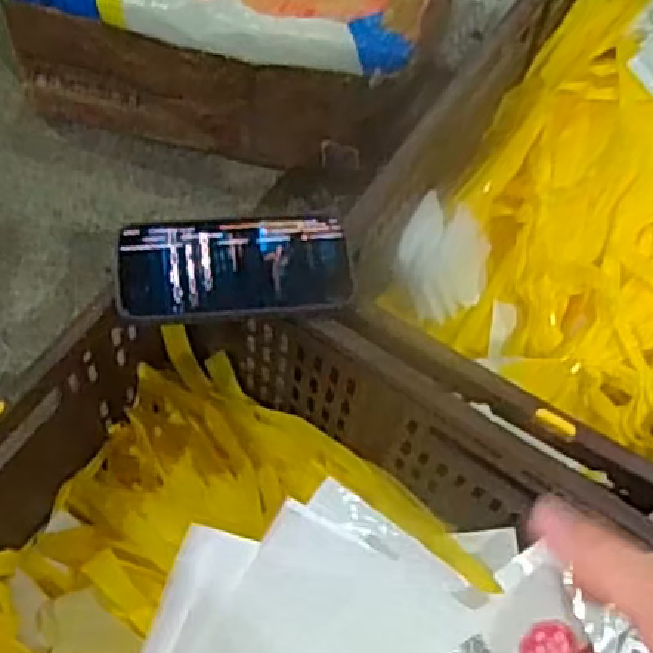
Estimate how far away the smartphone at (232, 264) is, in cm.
63.6
